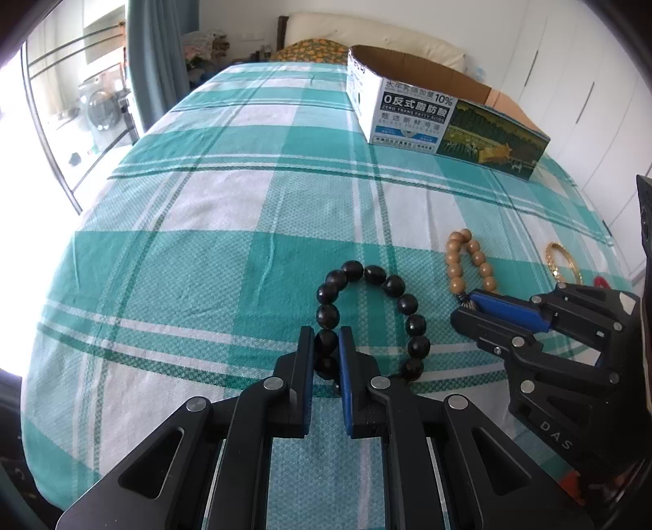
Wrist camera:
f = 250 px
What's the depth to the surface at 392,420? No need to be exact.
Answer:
Close to 6 centimeters.
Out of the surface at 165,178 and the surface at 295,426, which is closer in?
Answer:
The surface at 295,426 is nearer.
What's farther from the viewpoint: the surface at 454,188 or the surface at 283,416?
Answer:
The surface at 454,188.
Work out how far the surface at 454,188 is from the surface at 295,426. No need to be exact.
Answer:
25 centimeters
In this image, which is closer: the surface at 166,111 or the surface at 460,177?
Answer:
The surface at 460,177 is the nearer one.
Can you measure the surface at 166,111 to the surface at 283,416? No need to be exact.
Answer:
Best guess: 183 centimeters.
